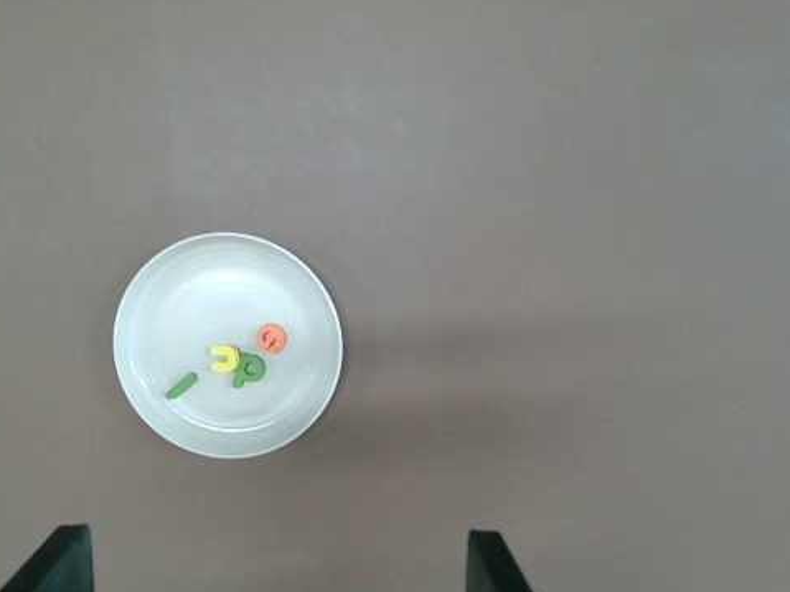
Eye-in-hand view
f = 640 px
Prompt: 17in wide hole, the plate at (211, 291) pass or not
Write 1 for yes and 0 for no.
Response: 1

